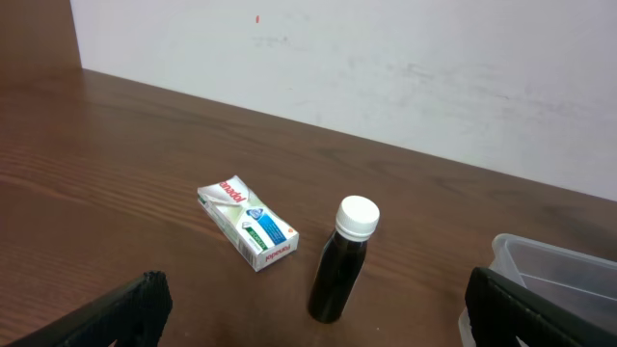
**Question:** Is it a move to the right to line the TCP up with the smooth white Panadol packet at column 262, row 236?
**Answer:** Nope.

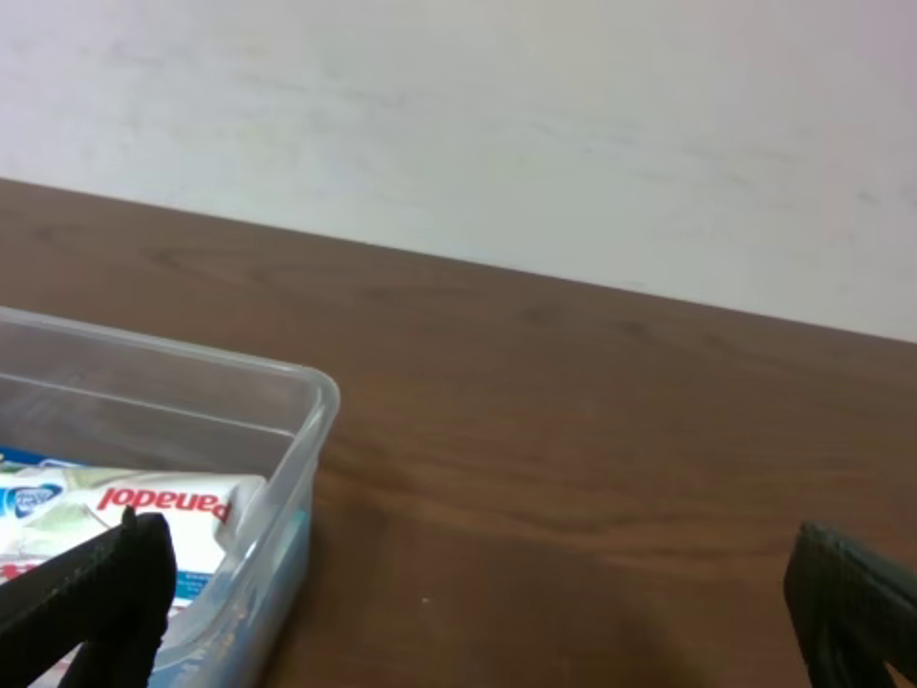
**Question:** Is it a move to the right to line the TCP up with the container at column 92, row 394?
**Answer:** Nope.

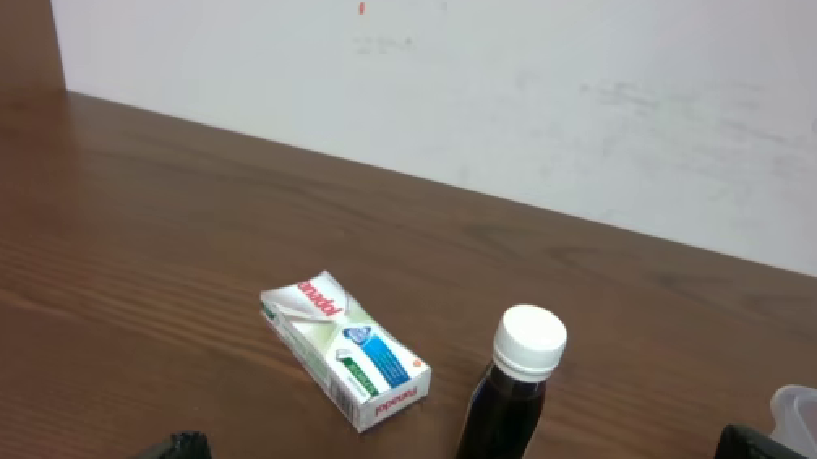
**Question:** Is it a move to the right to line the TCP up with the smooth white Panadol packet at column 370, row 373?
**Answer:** Nope.

